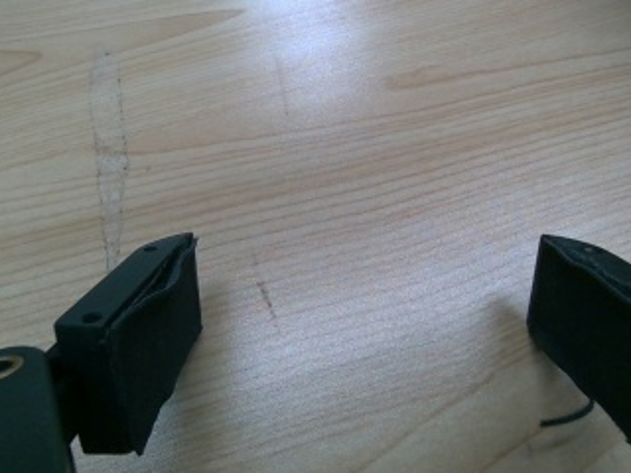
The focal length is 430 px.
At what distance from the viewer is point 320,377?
98 millimetres

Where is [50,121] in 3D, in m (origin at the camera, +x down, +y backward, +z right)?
(-0.036, -0.136, -0.084)

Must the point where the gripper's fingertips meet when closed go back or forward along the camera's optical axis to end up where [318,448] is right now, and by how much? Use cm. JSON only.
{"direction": "back", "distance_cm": 2.2}

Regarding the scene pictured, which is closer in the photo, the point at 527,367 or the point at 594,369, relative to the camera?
the point at 594,369

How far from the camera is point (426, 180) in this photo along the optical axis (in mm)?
122

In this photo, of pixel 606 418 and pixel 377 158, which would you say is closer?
pixel 606 418

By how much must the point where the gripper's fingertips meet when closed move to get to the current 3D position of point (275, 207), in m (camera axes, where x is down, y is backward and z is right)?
(-0.015, -0.006, -0.024)

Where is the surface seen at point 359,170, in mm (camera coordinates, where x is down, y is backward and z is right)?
(-19, -124, 13)

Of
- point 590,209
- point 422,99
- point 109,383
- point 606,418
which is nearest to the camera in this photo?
point 109,383

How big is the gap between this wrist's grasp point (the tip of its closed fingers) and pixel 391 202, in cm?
2.0

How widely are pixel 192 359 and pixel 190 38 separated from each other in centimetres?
11.4

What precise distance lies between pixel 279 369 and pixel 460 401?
0.136 ft

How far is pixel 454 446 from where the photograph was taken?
0.295 feet

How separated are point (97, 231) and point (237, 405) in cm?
6.1

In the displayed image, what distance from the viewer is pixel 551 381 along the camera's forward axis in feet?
0.31

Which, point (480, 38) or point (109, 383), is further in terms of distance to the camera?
point (480, 38)

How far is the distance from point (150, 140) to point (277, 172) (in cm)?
4.1

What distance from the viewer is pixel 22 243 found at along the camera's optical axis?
0.380 feet

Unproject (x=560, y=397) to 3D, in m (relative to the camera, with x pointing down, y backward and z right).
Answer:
(0.036, -0.094, 0.055)

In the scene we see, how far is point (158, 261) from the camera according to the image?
0.08 metres

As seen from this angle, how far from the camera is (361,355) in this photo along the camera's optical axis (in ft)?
0.33

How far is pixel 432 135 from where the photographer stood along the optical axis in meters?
0.13

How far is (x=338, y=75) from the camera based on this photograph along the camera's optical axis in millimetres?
143

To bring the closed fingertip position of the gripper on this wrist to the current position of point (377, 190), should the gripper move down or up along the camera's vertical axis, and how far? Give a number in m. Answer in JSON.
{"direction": "up", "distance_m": 0.021}

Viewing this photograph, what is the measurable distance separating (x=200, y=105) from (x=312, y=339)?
0.08m

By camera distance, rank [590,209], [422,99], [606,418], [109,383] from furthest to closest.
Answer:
[422,99] > [590,209] > [606,418] > [109,383]

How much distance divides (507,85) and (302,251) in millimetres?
90
